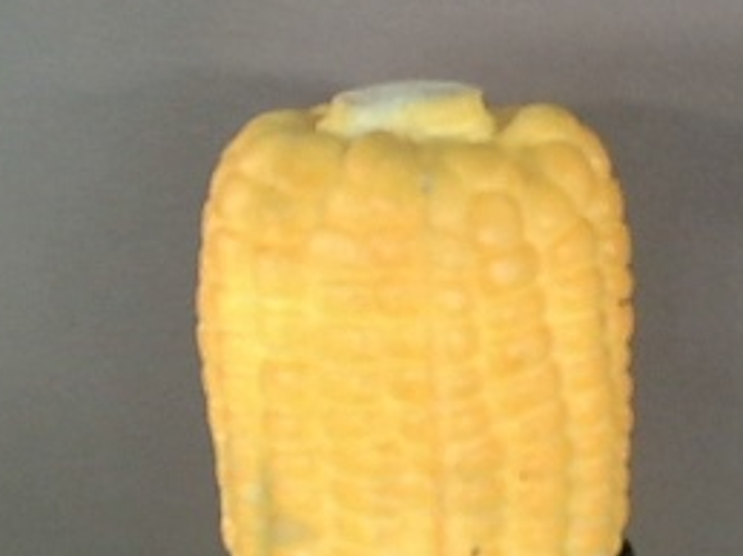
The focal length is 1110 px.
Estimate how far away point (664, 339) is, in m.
0.189
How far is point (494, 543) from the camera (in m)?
0.120
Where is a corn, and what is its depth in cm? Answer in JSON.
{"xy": [414, 245], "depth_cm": 11.3}
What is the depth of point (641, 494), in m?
0.195
